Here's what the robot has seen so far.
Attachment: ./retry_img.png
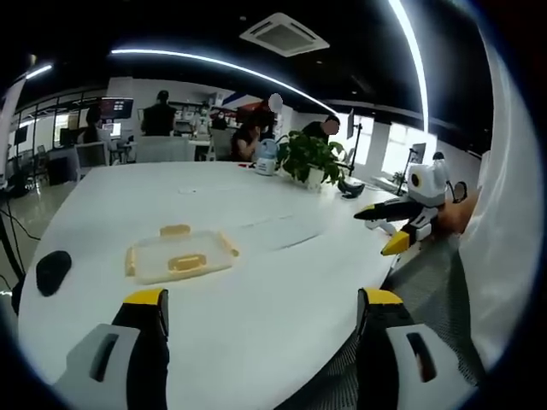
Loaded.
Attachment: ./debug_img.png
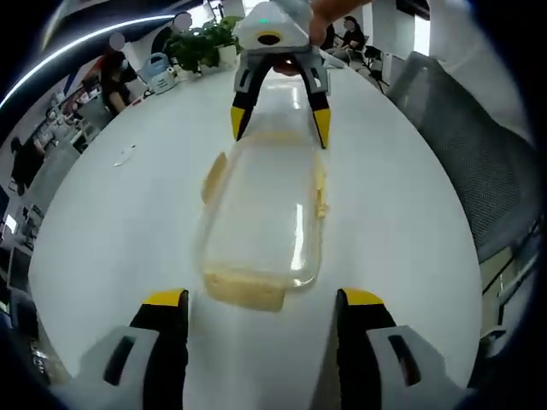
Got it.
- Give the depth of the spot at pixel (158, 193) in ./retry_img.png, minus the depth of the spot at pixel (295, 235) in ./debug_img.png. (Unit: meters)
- 0.364m
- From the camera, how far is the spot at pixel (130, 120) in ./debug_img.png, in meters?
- roughly 0.471m
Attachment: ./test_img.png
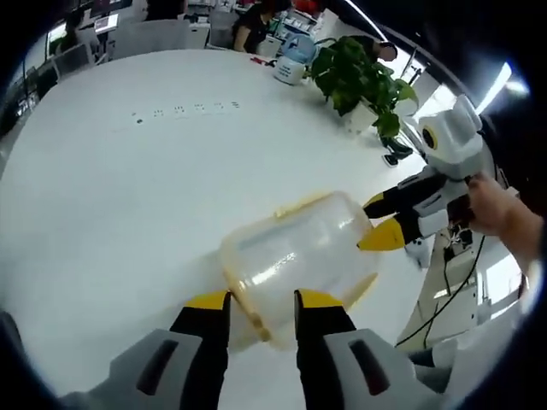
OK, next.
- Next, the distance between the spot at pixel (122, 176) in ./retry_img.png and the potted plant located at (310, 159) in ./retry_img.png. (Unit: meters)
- roughly 0.896m
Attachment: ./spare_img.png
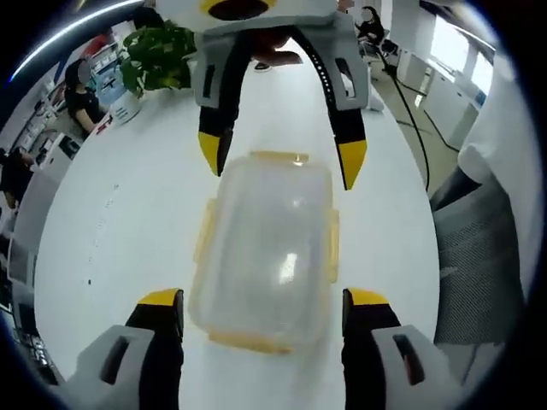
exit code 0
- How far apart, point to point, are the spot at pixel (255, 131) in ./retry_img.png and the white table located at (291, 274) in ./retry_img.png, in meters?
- roughly 1.679m
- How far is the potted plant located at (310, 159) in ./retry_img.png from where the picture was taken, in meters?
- roughly 0.834m
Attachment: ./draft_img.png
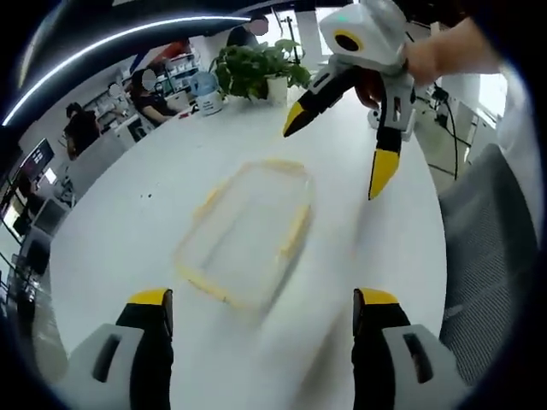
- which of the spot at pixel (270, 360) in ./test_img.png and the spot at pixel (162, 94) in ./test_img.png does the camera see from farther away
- the spot at pixel (162, 94) in ./test_img.png
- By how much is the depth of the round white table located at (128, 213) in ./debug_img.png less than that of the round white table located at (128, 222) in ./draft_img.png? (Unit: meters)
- 0.122m
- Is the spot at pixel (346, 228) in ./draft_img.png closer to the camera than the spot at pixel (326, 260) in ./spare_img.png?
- no
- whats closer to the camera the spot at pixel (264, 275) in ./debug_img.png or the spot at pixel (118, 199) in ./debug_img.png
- the spot at pixel (264, 275) in ./debug_img.png
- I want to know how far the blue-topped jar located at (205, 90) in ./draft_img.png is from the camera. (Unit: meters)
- roughly 0.630m
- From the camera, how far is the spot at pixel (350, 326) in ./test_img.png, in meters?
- roughly 0.067m
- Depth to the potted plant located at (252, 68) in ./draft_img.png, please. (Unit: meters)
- roughly 0.489m
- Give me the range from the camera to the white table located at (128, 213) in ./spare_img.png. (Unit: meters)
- roughly 0.247m
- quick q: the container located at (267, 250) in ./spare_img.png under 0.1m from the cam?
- no
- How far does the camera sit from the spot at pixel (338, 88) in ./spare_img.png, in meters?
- roughly 0.087m
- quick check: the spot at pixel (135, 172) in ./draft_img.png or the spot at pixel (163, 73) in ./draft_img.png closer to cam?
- the spot at pixel (135, 172) in ./draft_img.png
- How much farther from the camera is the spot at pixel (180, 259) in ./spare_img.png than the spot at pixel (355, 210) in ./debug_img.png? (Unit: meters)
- 0.049m
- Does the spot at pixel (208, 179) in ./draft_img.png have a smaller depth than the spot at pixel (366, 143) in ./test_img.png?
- yes
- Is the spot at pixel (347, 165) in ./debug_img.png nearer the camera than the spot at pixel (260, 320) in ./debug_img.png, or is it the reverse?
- the spot at pixel (260, 320) in ./debug_img.png
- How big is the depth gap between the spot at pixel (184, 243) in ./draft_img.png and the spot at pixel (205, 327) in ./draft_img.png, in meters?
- roughly 0.088m
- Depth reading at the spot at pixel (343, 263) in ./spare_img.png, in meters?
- roughly 0.194m
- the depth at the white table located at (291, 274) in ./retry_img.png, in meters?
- roughly 0.300m
